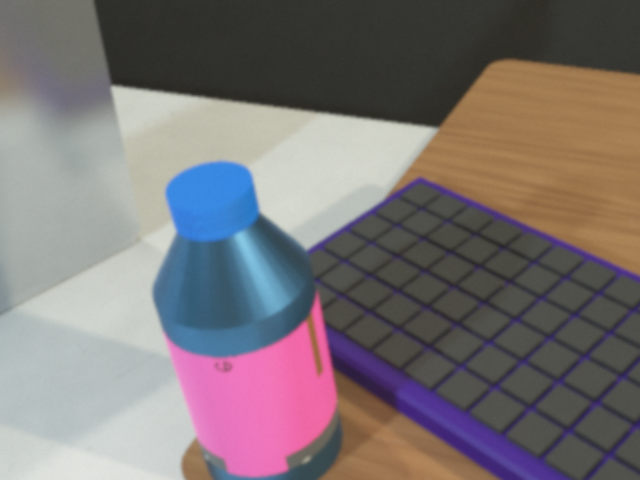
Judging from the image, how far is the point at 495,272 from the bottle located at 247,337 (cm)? 16.1 centimetres.
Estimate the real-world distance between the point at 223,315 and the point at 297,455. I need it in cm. 7.7 centimetres.
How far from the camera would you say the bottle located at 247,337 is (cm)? 32.9 centimetres.
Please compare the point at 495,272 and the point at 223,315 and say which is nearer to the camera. The point at 223,315.
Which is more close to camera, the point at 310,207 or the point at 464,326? The point at 464,326.
